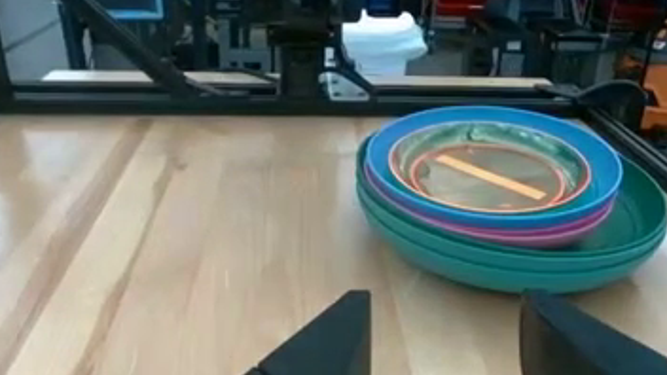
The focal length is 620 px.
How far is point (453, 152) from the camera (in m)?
0.524
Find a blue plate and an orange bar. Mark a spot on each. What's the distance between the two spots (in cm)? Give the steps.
Blue plate: at (567, 131), depth ≈ 52.5 cm
Orange bar: at (446, 160), depth ≈ 51.7 cm
Offset in the image plane ≈ 10.7 cm
Depth offset = 52.5 − 51.7 = 0.8 cm
Distance = √(offset in the image plane² + depth offset²) = √(10.7² + 0.8²) = 10.7 cm
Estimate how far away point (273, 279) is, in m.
0.449
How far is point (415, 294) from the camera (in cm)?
44.5
